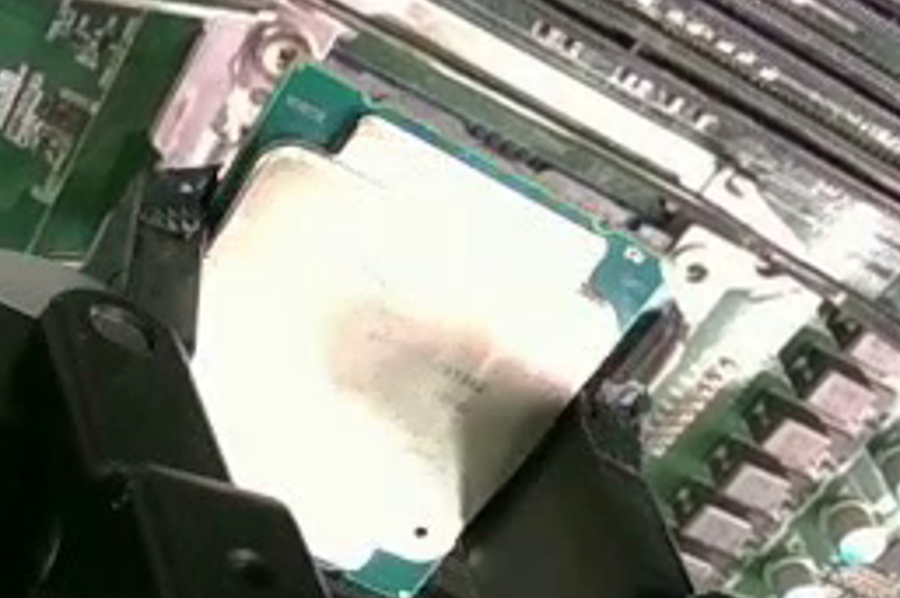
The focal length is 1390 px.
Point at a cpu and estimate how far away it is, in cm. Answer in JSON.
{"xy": [418, 358], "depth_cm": 15.3}
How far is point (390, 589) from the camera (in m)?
0.166
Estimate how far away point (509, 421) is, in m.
0.156
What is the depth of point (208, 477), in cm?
10.3
